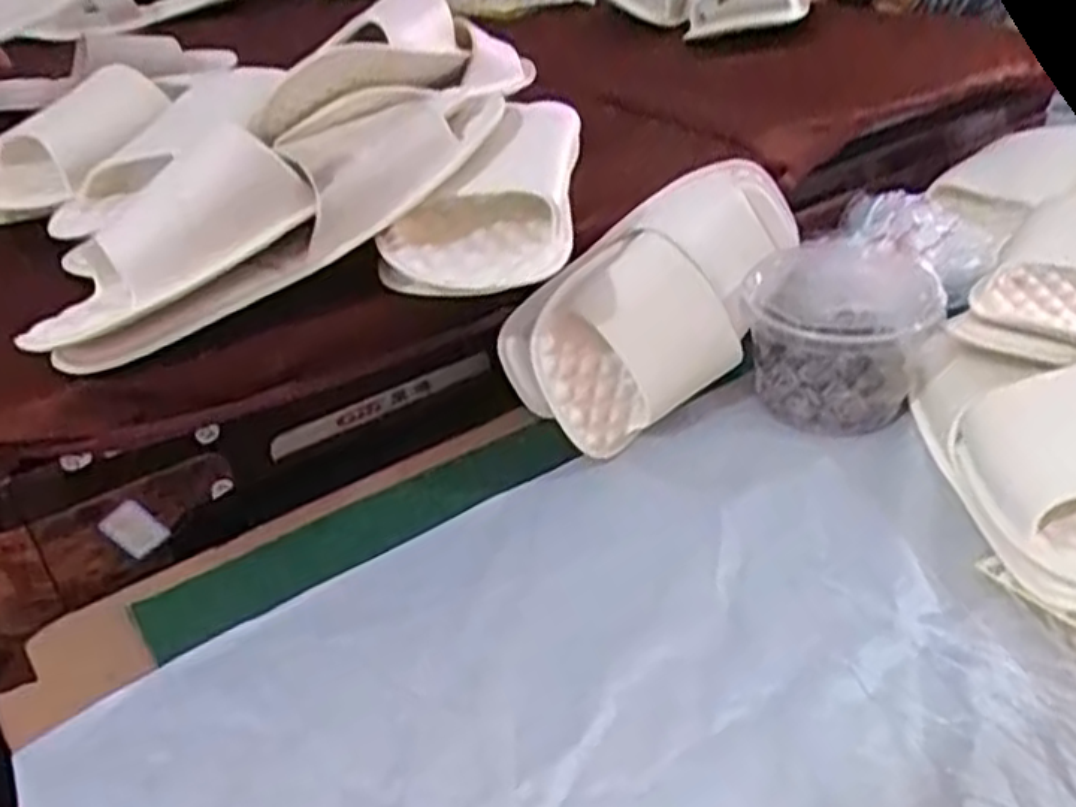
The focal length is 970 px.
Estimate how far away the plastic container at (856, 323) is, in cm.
57.9
